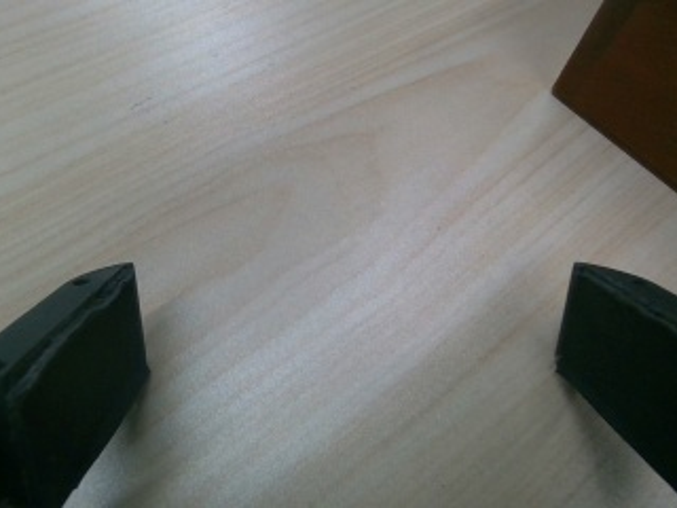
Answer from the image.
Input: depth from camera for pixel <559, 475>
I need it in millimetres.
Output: Maybe 97 mm.
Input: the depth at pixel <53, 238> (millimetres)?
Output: 113 mm from the camera.
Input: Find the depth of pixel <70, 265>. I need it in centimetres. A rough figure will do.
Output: Close to 11 cm.
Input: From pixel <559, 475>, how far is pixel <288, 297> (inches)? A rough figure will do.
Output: Around 3 in.
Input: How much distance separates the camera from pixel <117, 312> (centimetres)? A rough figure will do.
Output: 7 cm, roughly.
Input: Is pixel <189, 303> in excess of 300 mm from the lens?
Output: Nope
